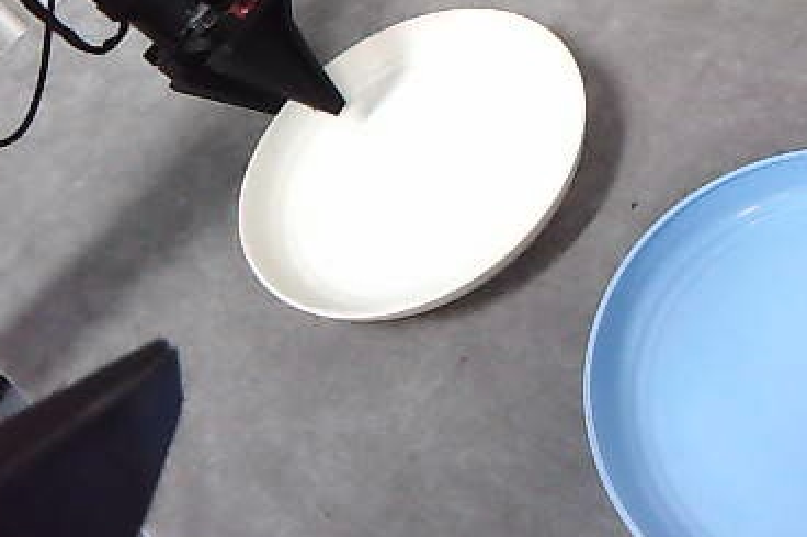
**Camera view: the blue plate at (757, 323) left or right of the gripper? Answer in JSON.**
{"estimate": "right"}

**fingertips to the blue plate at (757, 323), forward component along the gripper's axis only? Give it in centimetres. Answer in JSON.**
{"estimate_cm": 25.0}

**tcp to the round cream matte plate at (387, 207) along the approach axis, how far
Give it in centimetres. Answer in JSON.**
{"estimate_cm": 37.6}

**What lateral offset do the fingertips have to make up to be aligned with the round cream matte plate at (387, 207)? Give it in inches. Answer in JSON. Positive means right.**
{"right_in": -3.3}

